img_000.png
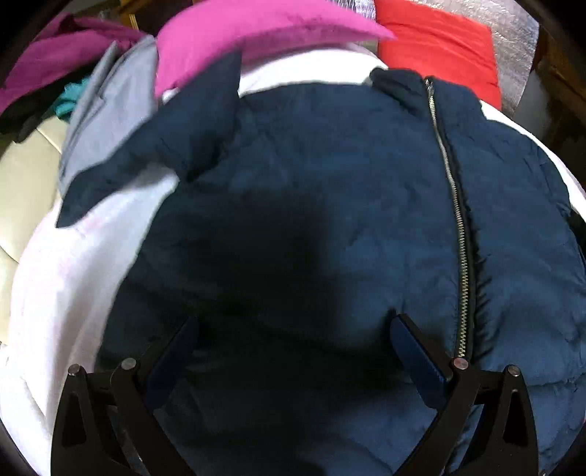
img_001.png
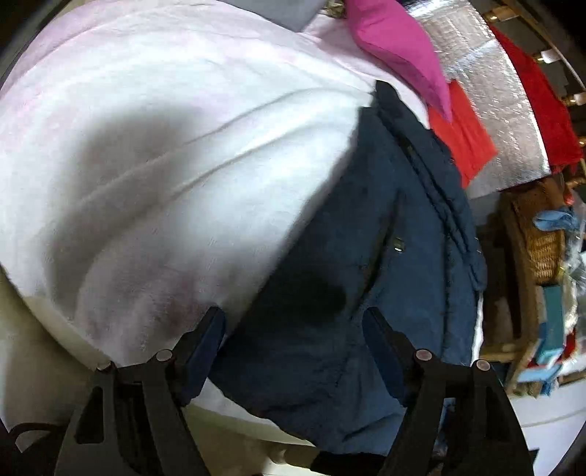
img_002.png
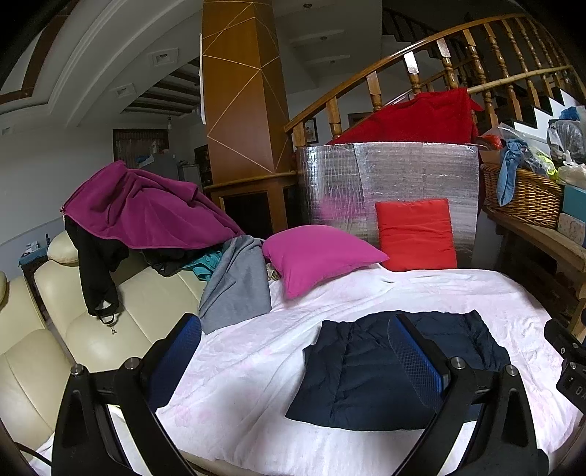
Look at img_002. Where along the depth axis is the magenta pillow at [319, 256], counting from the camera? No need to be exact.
30 inches.

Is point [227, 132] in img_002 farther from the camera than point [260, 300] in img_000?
Yes.

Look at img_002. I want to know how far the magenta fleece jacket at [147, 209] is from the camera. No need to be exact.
24 inches.

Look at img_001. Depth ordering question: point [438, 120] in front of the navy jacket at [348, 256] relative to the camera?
No.

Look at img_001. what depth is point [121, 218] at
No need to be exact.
4 inches.

